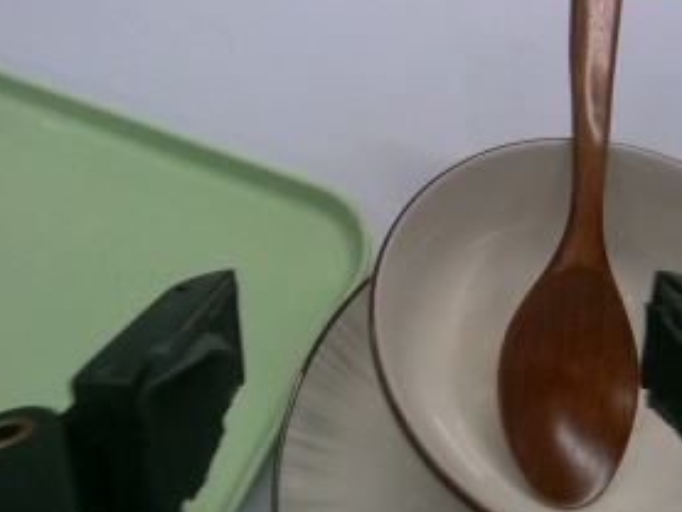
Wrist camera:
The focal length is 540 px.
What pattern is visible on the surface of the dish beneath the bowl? Radiating ridges or lines
Which lies at the greater depth: the spot at (33, 84) or the plate at (331, 493)? The spot at (33, 84)
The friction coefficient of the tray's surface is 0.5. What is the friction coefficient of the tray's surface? The friction coefficient of the tray's surface is 0.5.
Need the farther of the spot at (466, 16) and the green tray at (57, 222) from the camera. The spot at (466, 16)
Check whether the distance from the camera to the bowl at (454, 259) exceeds 80 millimetres. Yes or no? Yes
What depth would a depth sensor at the camera report for the spot at (496, 205)? 162 millimetres
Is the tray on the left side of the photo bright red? No, it is light green.
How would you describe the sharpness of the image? The image is somewhat soft and lacks fine detail.
